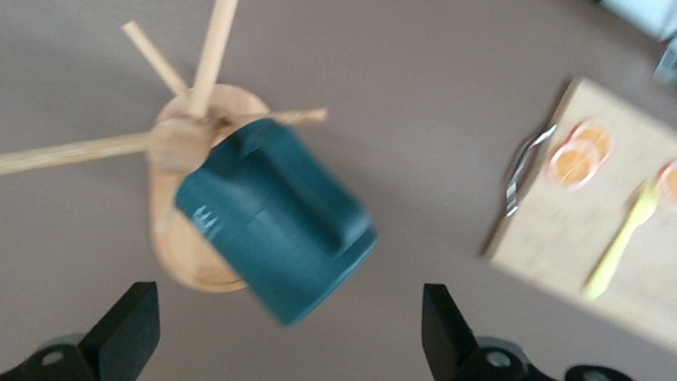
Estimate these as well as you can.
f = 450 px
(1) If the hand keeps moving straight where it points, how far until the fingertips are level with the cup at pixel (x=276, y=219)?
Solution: In the pointing direction, the distance still to close between the jaws and the cup at pixel (x=276, y=219) is 6.9 cm.
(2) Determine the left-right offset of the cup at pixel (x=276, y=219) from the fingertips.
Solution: The horizontal offset in the image from the tool tip to the cup at pixel (x=276, y=219) is 1.2 cm left.
